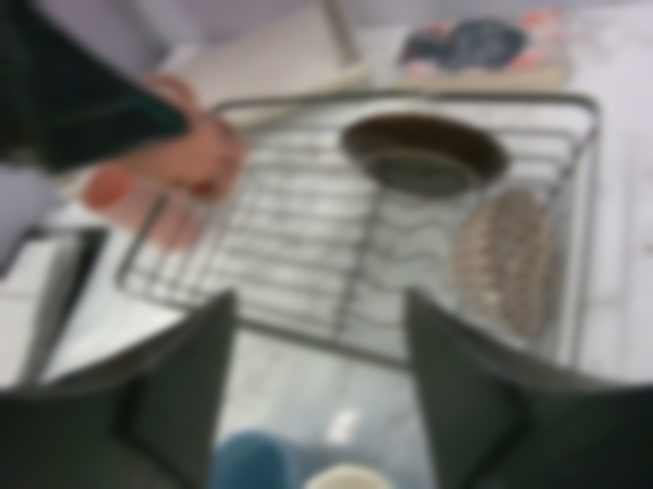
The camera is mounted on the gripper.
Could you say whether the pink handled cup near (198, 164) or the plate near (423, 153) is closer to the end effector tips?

The pink handled cup

